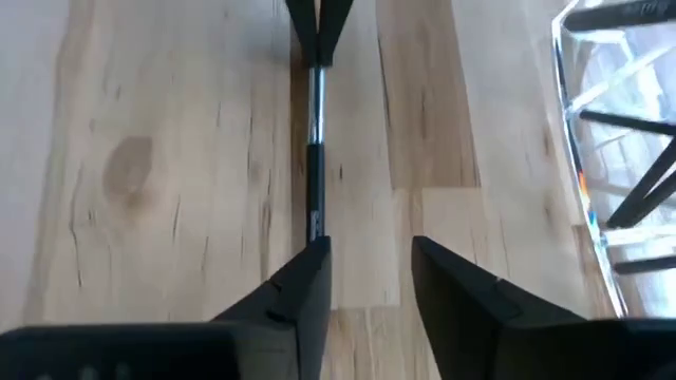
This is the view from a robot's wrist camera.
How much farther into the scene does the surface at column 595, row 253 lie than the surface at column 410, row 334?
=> 2.2 centimetres
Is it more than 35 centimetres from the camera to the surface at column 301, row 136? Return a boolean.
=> false
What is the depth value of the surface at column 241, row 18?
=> 16.5 centimetres
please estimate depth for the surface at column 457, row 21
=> 18.6 centimetres
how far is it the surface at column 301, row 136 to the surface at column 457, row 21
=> 11.0 centimetres
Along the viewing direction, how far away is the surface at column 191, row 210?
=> 13.8 centimetres
